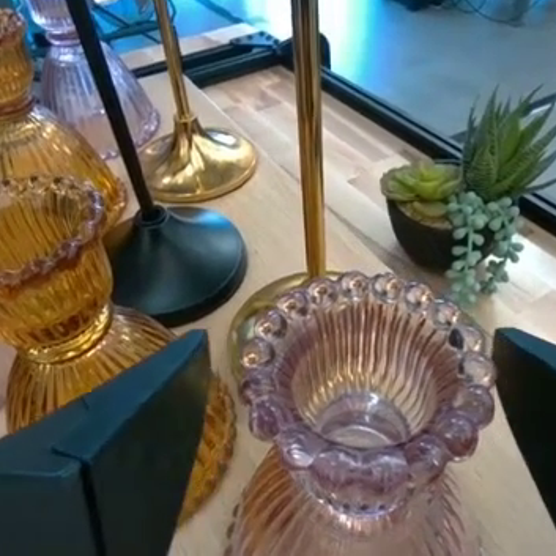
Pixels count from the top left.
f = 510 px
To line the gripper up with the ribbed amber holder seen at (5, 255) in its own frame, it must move 19 millimetres up.
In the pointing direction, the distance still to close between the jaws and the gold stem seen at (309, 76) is 33 millimetres.
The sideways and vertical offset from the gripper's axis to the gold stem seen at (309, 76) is 12 millimetres to the left and 56 millimetres up.
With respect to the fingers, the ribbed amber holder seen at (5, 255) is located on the left.
